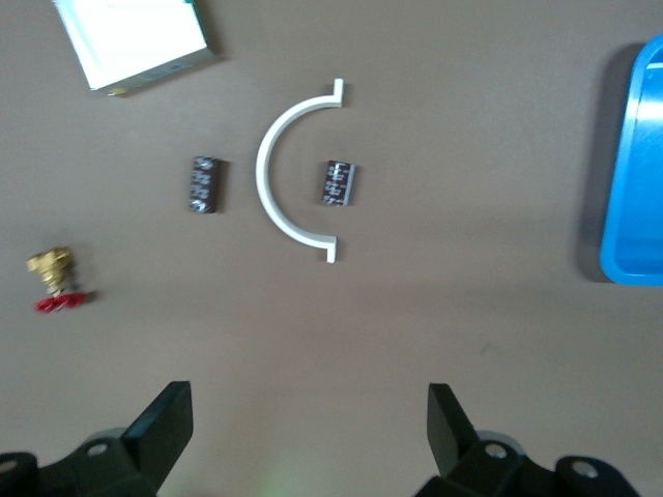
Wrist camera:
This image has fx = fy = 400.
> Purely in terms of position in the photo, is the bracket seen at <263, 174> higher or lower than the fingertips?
higher
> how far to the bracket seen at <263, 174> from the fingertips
around 0.32 meters
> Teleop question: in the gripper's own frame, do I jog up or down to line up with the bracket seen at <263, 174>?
up
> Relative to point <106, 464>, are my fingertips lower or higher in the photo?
higher
